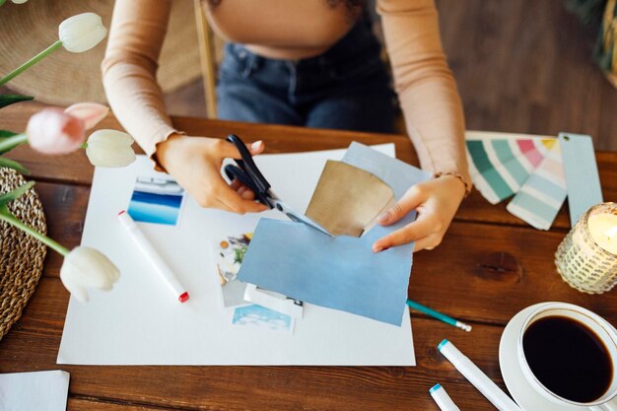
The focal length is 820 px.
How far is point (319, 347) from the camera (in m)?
0.987
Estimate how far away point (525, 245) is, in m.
1.080
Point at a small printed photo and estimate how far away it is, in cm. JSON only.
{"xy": [232, 267], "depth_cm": 103.4}
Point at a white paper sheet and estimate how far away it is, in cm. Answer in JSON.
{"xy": [202, 318], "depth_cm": 99.9}
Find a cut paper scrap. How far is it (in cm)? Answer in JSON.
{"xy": [339, 255], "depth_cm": 101.1}
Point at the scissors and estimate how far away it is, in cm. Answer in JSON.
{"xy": [261, 184], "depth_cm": 103.9}
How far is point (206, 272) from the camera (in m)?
1.030
